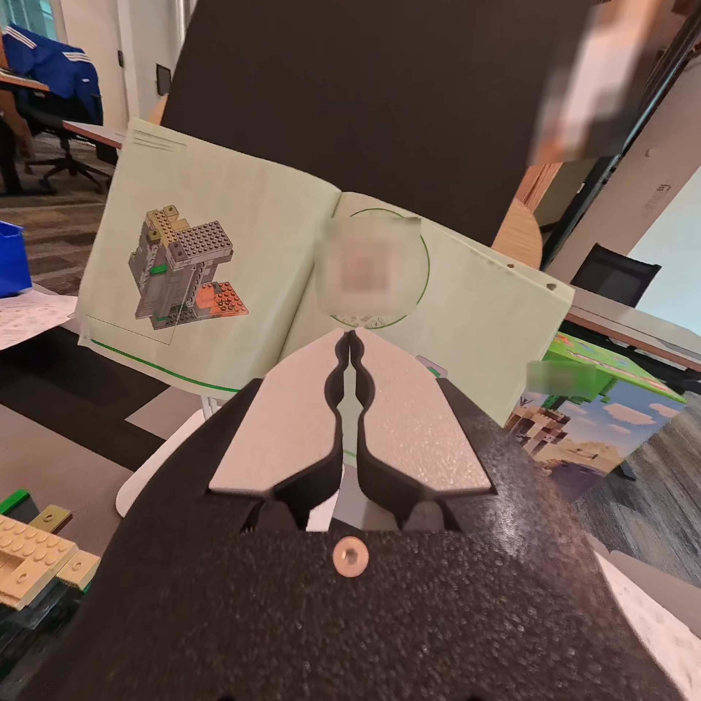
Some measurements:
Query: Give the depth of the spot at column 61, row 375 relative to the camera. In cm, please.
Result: 40.9 centimeters.
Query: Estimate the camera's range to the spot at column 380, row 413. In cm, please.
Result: About 8.3 centimeters from the camera.
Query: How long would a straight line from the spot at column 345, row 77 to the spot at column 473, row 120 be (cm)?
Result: It's about 10.0 centimeters.
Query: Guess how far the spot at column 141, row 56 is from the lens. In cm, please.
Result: Depth: 359.5 centimeters.
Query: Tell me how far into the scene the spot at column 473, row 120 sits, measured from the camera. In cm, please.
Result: 20.9 centimeters, roughly.
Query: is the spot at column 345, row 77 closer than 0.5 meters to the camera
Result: yes
